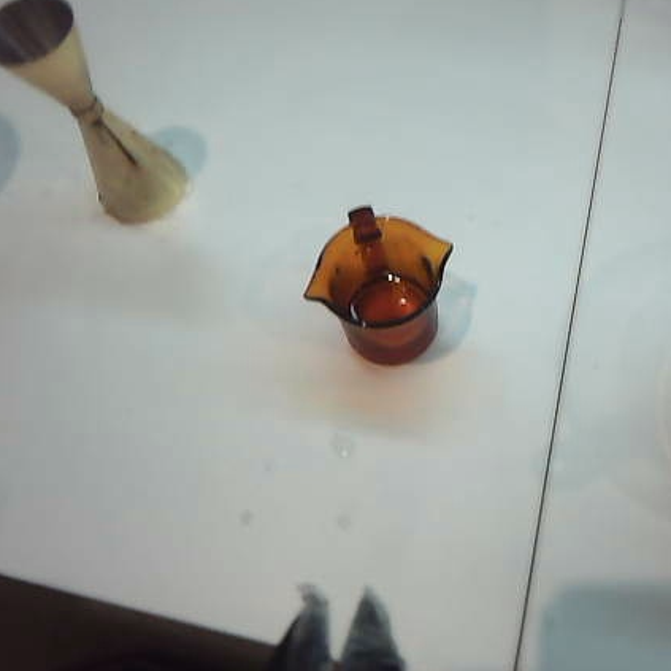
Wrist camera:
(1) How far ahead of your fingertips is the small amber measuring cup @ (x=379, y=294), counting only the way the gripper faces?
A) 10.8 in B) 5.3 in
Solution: A
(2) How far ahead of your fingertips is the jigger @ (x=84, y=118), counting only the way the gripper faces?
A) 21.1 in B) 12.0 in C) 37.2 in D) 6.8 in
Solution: B
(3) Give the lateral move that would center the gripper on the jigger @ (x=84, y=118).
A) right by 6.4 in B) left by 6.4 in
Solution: B
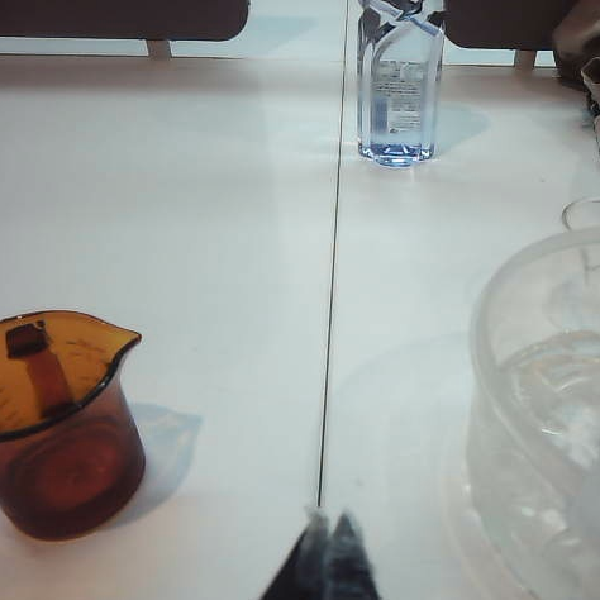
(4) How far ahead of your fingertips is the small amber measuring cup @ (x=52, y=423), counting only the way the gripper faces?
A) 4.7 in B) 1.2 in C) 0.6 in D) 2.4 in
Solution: D
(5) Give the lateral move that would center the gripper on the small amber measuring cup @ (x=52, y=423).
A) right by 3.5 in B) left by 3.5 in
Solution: B
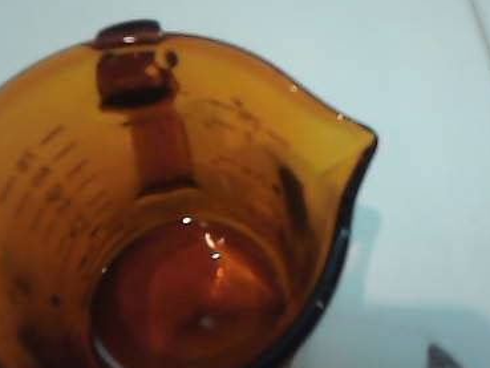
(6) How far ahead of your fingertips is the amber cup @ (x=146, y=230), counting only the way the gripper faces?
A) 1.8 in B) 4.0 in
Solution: A
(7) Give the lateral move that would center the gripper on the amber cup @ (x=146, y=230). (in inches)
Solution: Left by 0.7 in.
